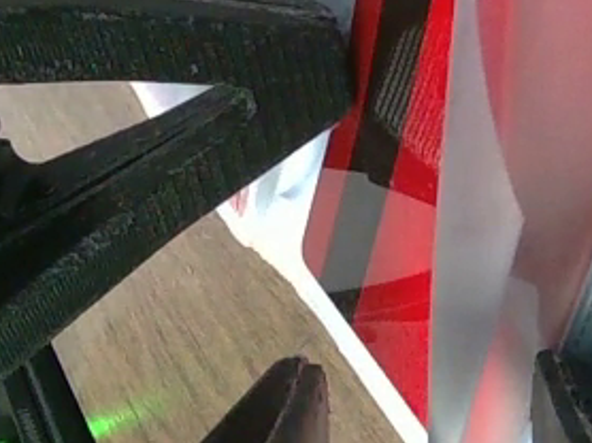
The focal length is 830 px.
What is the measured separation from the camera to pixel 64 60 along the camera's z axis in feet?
0.342

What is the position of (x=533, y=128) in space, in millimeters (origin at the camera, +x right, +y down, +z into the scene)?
(27, -10, 91)

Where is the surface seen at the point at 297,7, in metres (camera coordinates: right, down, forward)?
(0.000, -0.030, 0.117)

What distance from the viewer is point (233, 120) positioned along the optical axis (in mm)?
120

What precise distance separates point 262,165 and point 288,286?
0.152 ft

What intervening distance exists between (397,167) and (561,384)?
4.2 centimetres

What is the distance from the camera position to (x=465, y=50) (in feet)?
0.319

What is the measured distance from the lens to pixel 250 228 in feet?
0.534

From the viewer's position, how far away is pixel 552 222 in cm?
9.1

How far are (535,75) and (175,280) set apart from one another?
0.142 metres

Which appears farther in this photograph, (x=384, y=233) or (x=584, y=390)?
(x=384, y=233)

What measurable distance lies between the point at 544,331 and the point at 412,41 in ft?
0.133

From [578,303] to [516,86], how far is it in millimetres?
25

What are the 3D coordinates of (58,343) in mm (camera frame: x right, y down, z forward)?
(-87, 44, 335)

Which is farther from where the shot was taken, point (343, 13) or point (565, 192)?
point (343, 13)

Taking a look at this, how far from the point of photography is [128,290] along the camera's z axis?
0.250 metres

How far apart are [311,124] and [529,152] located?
3.8 centimetres

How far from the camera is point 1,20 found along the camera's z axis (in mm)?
100

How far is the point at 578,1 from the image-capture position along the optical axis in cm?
8.2

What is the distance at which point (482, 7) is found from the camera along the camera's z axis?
93 mm
